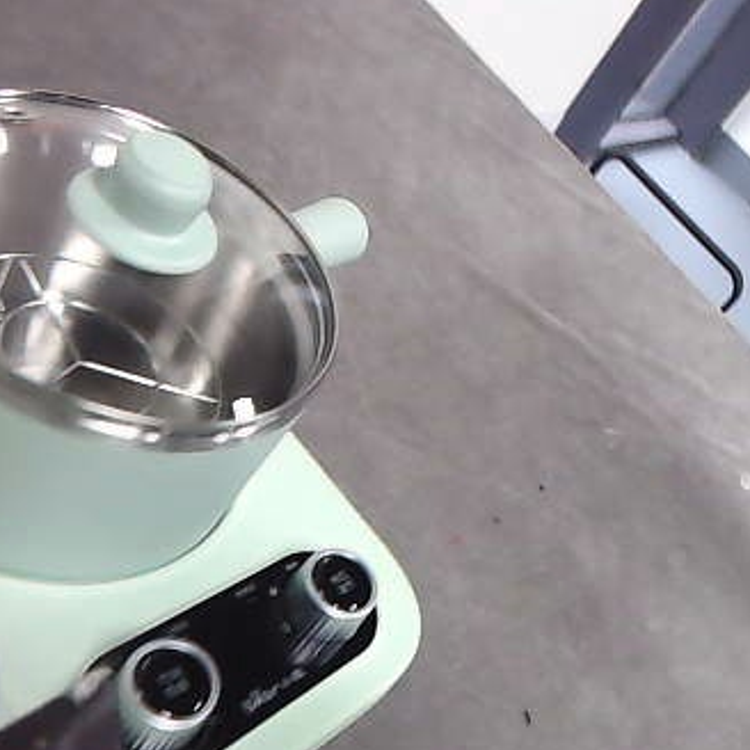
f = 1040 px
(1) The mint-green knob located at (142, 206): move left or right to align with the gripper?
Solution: right
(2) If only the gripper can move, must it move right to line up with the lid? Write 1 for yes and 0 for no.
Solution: 0
